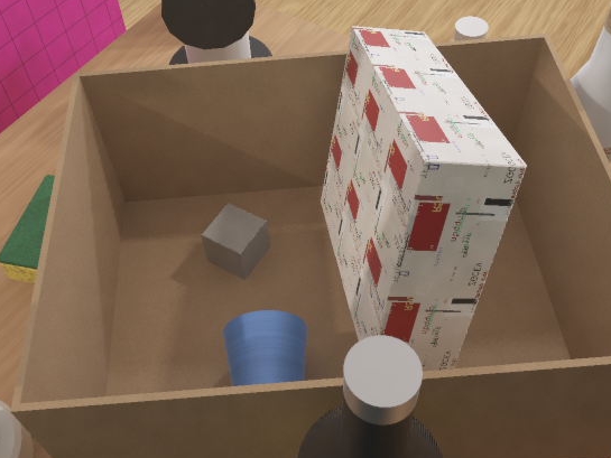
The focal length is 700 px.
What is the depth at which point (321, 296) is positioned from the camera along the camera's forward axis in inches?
25.24

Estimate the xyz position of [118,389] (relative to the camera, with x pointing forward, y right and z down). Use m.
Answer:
(0.591, -0.158, 0.135)

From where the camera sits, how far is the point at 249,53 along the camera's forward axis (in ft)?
2.567

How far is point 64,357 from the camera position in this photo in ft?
1.612

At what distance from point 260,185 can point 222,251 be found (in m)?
0.105

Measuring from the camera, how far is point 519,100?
647mm

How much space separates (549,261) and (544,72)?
163 mm

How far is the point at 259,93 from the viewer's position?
61.5 cm

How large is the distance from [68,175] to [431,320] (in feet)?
0.954

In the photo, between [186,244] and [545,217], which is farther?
[186,244]

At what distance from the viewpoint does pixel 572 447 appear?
0.522 metres

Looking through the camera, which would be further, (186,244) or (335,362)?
(186,244)

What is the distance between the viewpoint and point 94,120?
0.621 m

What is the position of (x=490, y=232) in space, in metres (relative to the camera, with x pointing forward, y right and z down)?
(0.428, 0.111, 0.002)

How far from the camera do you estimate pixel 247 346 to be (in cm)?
54.2

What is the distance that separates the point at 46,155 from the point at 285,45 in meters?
0.315
